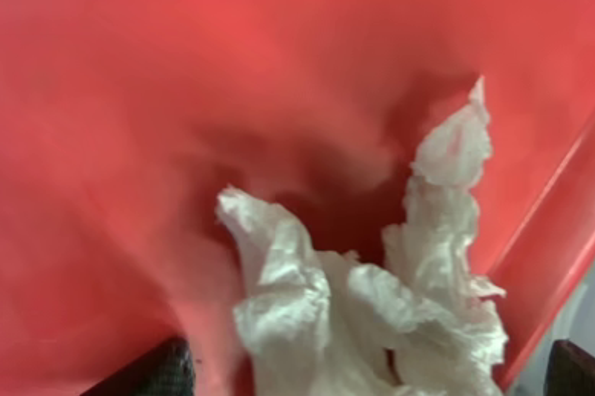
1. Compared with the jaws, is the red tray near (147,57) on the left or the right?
Left.
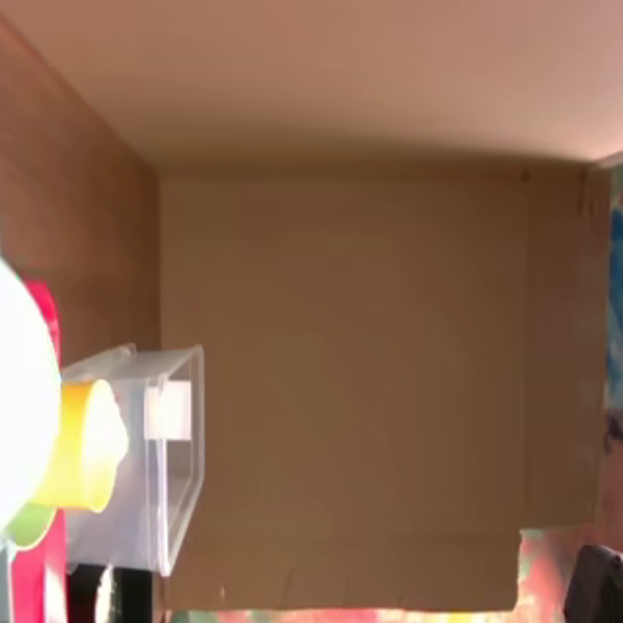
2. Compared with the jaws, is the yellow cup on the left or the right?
Left.
